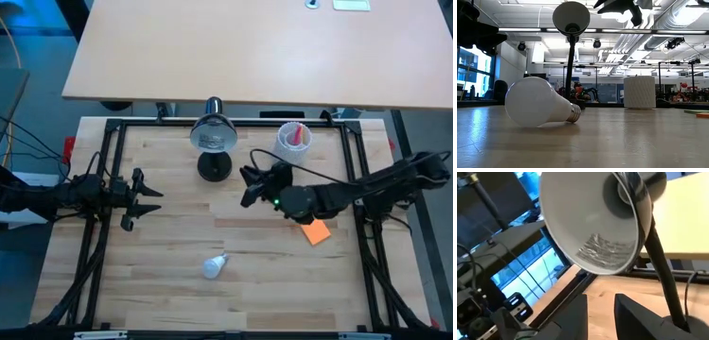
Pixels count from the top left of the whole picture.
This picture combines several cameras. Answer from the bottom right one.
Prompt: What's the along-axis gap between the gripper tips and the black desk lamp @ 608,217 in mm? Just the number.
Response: 153

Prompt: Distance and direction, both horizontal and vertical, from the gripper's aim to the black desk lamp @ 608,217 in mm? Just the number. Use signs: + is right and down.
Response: (+19, -25)

